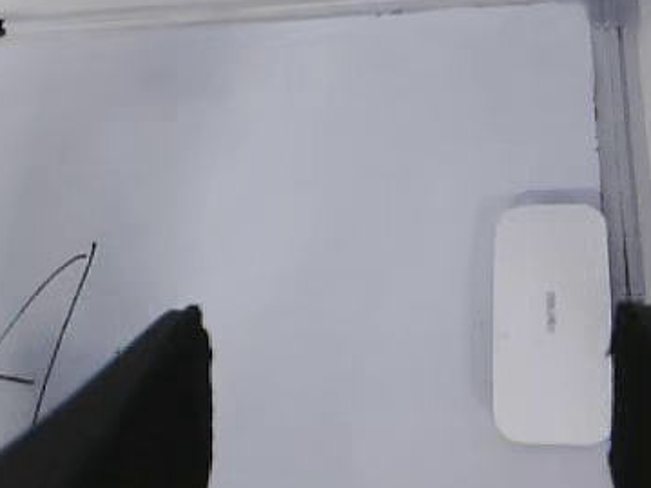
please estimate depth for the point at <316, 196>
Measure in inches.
~22.5 in
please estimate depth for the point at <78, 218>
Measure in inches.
~24.2 in
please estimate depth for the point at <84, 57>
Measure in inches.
~26.4 in
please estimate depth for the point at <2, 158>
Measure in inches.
~25.7 in
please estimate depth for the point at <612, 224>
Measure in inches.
~20.0 in
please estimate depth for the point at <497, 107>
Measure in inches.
~22.1 in
